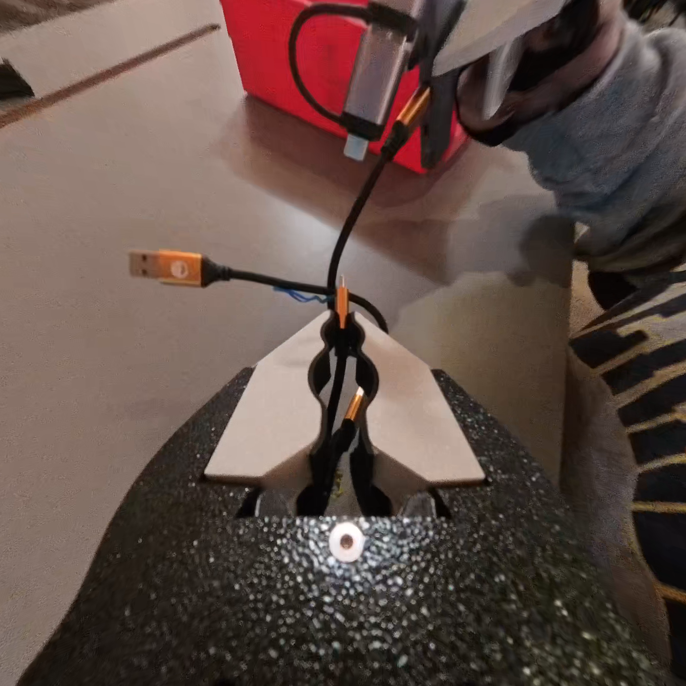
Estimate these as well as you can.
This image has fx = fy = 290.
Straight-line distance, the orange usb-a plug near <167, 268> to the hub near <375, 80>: 90 millimeters.
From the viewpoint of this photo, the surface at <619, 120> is 211 millimeters away.
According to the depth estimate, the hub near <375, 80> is 93 millimeters from the camera.
